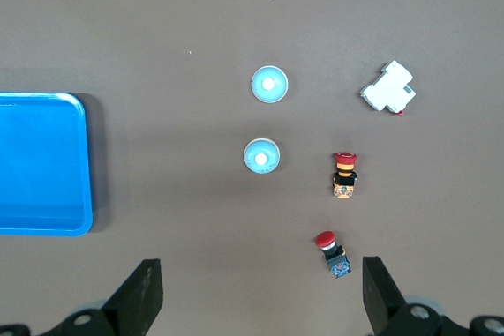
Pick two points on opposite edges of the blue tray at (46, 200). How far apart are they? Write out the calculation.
Physical size ≈ 26.1 cm
Edge pixels: (46, 93), (46, 235)
Apparent size = 235 - 93 = 142 px
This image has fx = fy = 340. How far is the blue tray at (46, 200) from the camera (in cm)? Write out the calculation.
Depth = focal length × physical size / apparent size = 340 × 26.1 / 142 = 62.5 cm
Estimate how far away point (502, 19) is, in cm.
57.0
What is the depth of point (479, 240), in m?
0.63
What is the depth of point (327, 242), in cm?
61.0
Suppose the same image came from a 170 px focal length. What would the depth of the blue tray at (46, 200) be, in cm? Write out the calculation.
Depth = focal length × physical size / apparent size = 170 × 26.1 / 142 = 31.2 cm
